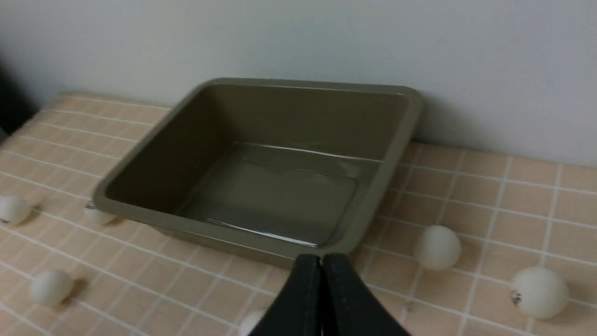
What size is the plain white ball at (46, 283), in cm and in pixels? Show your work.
Actual size ~ 4.3 cm
Endpoints: (37, 274), (63, 300)
Size in pixels = sqrt((63 - 37)**2 + (300 - 274)**2) = 37 px
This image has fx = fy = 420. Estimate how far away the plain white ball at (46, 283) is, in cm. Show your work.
Distance = focal length * actual size / size in pixels = 420 * 4.3 / 37 = 48.8 cm
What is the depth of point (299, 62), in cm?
52.2
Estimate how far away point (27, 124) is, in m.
0.839
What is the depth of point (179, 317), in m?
0.430
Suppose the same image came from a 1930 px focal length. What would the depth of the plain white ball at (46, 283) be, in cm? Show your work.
Distance = focal length * actual size / size in pixels = 1930 * 4.3 / 37 = 224.3 cm
